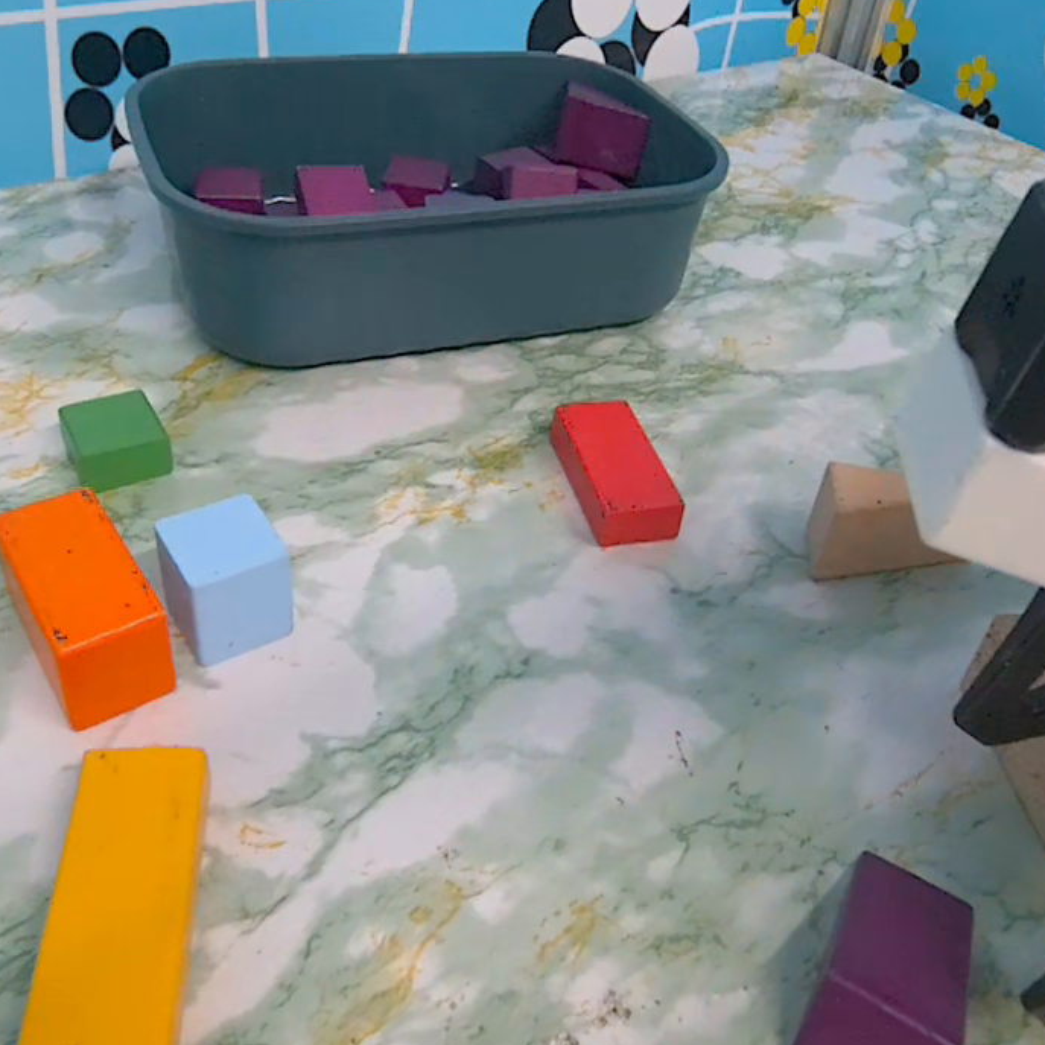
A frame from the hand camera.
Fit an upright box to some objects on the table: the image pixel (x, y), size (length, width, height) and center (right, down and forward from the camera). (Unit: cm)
- light blue cube: [225, 575], [3.2, 3.1, 3.1], [-8.8, 1.9, 29.6] cm

